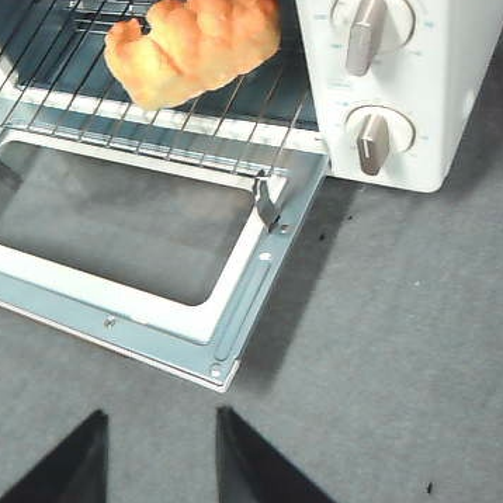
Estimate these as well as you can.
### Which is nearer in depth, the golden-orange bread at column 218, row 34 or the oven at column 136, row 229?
golden-orange bread

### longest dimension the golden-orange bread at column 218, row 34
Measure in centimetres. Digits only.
10.1

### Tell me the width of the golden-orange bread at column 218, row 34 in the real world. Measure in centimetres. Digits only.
5.4

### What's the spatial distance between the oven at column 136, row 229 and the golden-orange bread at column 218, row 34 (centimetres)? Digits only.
15.5

